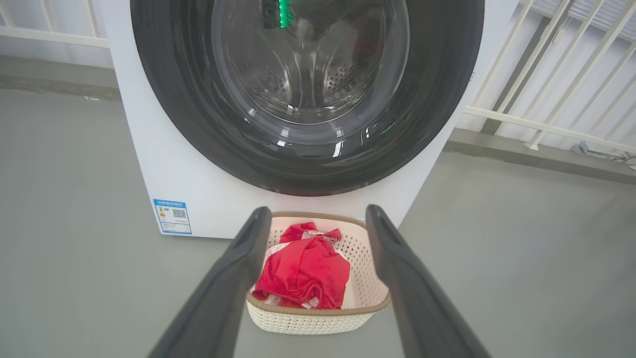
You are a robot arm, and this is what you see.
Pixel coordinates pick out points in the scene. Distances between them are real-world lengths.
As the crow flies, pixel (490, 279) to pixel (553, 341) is 21.0 cm.
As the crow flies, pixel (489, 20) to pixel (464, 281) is 66.9 cm.
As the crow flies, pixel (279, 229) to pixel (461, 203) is 89.5 cm.
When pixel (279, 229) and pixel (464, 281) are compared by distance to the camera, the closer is pixel (279, 229).
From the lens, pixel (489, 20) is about 34.8 cm away.
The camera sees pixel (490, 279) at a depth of 74.0 cm.
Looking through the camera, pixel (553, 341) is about 61.3 cm away.
